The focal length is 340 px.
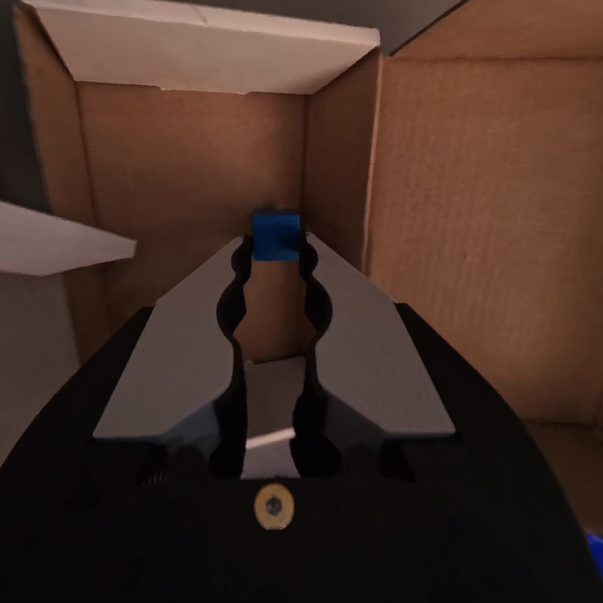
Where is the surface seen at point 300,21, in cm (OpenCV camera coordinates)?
(0.0, -8.7, 9.7)

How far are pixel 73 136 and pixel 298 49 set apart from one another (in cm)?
8.6

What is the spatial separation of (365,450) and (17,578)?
0.170 ft

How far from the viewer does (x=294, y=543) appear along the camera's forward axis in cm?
5.0

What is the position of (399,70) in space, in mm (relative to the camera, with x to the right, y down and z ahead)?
(34, -82, 115)

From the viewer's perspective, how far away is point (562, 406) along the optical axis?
15.7cm

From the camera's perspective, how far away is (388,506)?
0.05 m

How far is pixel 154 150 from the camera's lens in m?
0.14

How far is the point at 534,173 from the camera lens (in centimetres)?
12.6

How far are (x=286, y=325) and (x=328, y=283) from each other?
99mm

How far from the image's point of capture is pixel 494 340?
0.496ft

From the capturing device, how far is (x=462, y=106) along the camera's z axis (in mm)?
118

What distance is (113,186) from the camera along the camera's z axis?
137 mm

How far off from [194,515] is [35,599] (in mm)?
20

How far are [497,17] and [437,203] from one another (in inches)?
2.32

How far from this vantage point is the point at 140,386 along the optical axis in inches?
2.86

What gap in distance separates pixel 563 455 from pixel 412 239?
0.333 feet

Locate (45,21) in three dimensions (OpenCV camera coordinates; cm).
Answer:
(-6.8, -7.4, 7.9)
